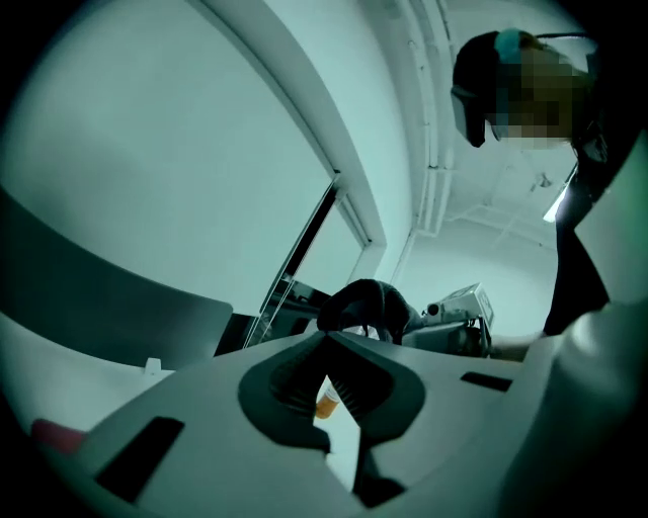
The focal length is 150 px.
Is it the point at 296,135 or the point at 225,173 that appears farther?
the point at 296,135

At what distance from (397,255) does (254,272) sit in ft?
5.963

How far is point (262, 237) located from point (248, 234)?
2.36 inches

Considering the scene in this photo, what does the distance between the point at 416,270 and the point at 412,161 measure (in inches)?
62.41

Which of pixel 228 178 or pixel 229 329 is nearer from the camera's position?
pixel 228 178

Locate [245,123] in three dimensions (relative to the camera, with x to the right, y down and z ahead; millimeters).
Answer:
(-250, -431, 365)

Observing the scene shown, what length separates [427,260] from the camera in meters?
2.200

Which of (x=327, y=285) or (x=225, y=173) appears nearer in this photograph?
(x=225, y=173)

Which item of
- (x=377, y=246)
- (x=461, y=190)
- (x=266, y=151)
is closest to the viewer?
(x=266, y=151)

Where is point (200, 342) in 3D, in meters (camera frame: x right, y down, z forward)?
(-0.305, 0.211, 0.293)

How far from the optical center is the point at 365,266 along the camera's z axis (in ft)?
4.434

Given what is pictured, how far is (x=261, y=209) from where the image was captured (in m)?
0.521

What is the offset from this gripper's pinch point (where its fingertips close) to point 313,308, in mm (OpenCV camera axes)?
(-83, 314, 984)

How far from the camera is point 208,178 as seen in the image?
35.1 centimetres

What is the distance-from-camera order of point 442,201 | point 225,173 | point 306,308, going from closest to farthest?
point 225,173
point 306,308
point 442,201

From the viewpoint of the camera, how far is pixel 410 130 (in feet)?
3.790

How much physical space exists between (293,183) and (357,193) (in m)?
0.455

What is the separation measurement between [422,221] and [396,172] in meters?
1.476

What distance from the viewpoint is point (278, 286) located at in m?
0.771

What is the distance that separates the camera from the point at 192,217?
1.156ft

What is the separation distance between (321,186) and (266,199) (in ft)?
1.022

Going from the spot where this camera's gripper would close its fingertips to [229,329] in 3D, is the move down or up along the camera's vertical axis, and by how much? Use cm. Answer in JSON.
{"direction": "down", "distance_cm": 30.0}

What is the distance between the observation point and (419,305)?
2.014 meters

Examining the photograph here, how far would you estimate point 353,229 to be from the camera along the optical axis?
46.65 inches

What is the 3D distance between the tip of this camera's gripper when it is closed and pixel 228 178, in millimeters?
512

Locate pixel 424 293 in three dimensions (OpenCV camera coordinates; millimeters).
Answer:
(1523, 540, 2041)

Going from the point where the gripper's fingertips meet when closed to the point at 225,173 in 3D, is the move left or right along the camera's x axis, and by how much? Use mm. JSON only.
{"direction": "left", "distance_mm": 306}
